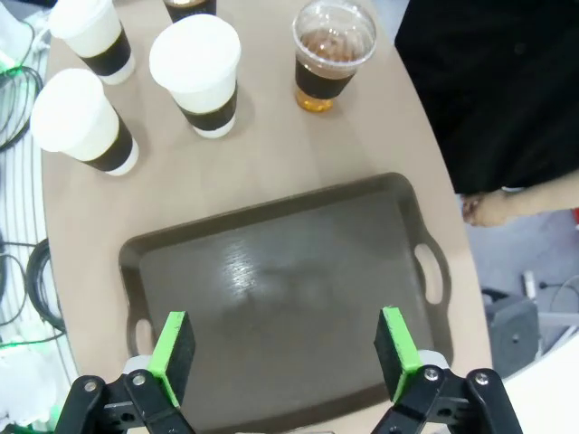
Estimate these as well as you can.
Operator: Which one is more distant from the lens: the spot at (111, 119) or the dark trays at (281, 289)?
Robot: The dark trays at (281, 289) lies farther out.
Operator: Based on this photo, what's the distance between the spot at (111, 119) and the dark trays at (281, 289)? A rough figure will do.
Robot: approx 28 cm
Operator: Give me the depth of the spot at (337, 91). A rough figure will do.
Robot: Maybe 38 cm.
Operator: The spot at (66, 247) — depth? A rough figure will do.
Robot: It's roughly 39 cm from the lens.
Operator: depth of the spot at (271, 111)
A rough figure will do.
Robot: Around 44 cm.
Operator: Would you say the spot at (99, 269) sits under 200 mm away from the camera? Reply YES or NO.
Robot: NO.
